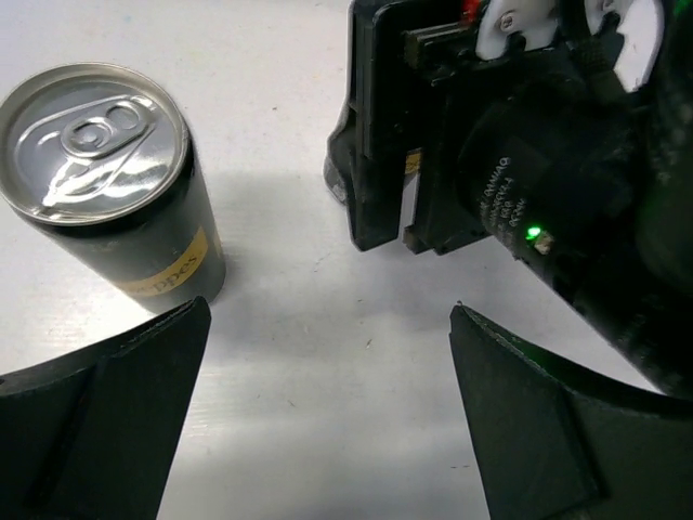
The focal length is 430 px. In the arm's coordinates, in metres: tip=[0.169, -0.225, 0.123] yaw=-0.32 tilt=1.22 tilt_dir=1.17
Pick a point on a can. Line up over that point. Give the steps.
Can: pixel (100, 167)
Spot straight below the gripper: (296, 353)
Gap right in the image ≈ -0.070 m
Gap up in the image ≈ 0.030 m
Image right, in the arm's axes = (cos(yaw), sin(yaw)) = (cos(-0.32), sin(-0.32)) = (0.949, -0.315)
Image up, in the arm's axes = (-sin(yaw), cos(yaw)) = (0.315, 0.949)
Move = gap right × image right + gap up × image up = -0.070 × (0.949, -0.315) + 0.030 × (0.315, 0.949) = (-0.057, 0.051) m
Goal = tip + move = (0.169, -0.225) + (-0.057, 0.051) = (0.112, -0.174) m
Length of the move = √((-0.057)² + 0.051²) = 0.076 m
Lined up before moving (within 0.02 m)? 0.076 ≥ 0.02, so no
